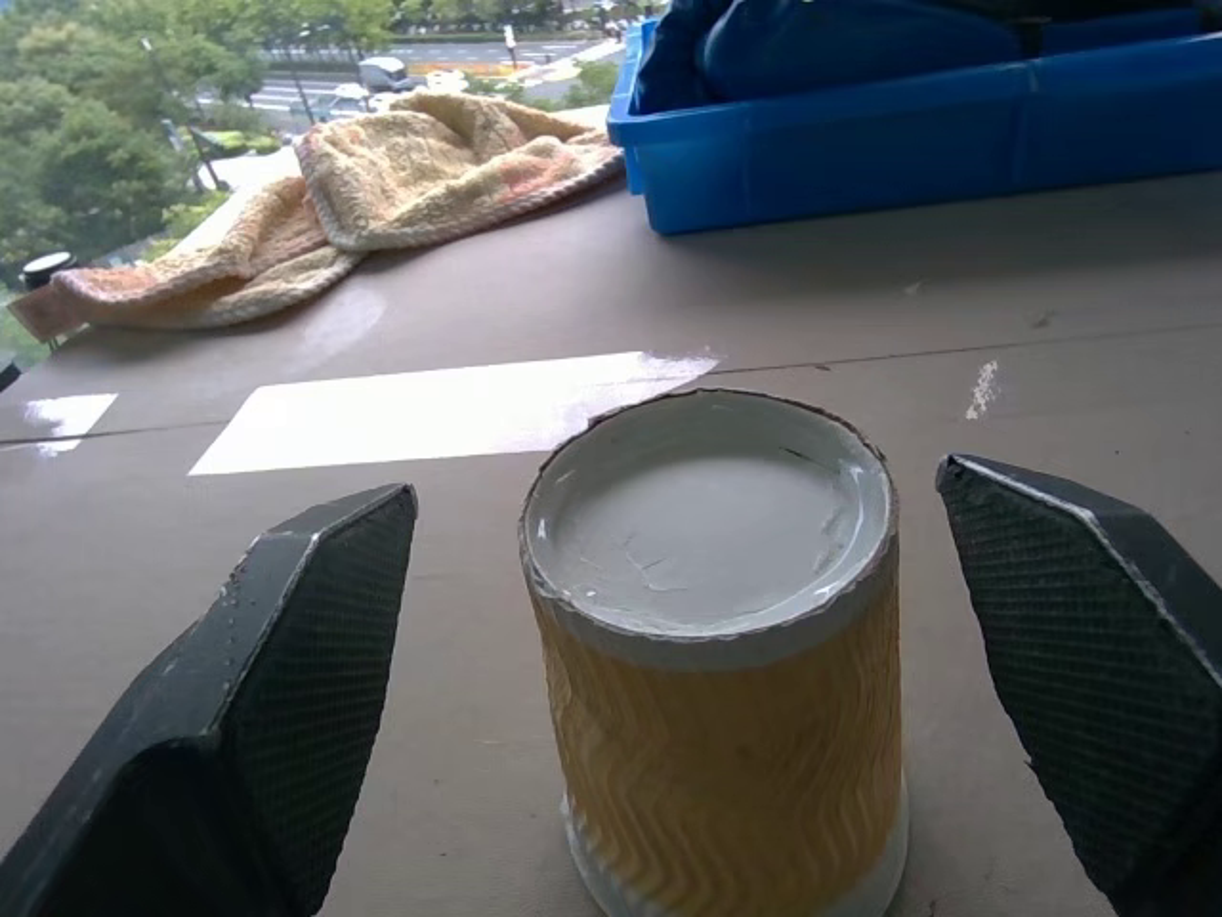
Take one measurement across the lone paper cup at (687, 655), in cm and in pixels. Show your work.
True size ≈ 4.9 cm
Endpoints: (545, 661), (898, 648)
Size in pixels = √((898 - 545)² + (661 - 648)²) = 353 px
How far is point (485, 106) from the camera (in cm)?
50.9
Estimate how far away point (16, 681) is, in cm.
19.1
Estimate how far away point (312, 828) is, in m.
0.07
